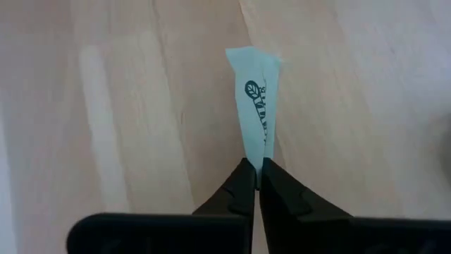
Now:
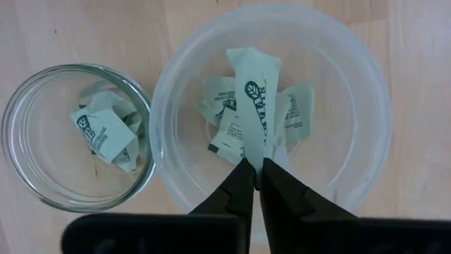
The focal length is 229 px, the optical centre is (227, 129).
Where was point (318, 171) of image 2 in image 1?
out of view
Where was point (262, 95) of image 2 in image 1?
moved
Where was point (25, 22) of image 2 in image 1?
[360, 42]
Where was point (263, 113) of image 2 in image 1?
moved
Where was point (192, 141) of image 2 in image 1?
out of view
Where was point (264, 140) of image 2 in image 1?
moved
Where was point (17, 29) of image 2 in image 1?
[351, 52]
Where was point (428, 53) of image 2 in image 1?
out of view
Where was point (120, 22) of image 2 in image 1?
out of view
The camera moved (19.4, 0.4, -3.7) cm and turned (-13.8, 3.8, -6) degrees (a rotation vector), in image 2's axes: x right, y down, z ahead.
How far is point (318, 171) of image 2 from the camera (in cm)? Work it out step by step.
In image 1: out of view, so can't triangulate
Depth by eye ≈ 15.8 cm
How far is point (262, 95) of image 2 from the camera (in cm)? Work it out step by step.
In image 1: it moved, so can't triangulate
Depth by eye ≈ 10.7 cm
